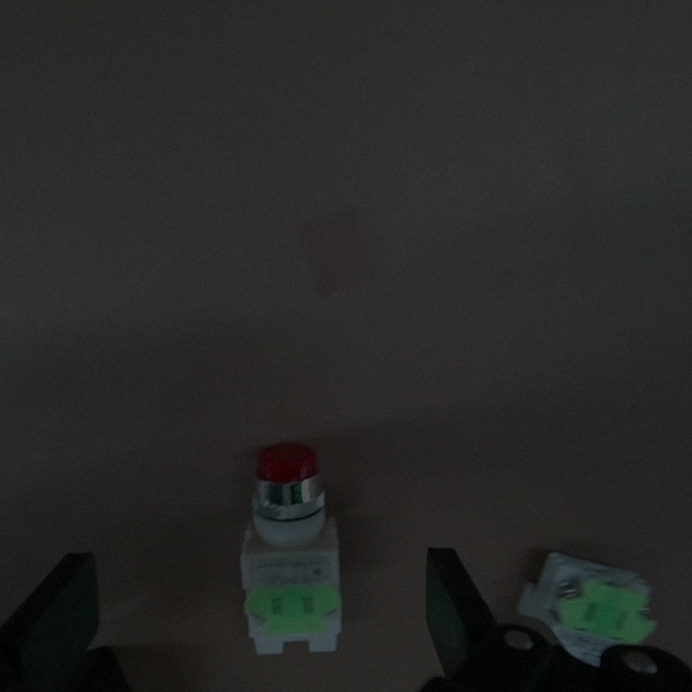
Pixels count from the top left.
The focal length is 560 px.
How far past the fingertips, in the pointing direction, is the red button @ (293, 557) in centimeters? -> 4.2
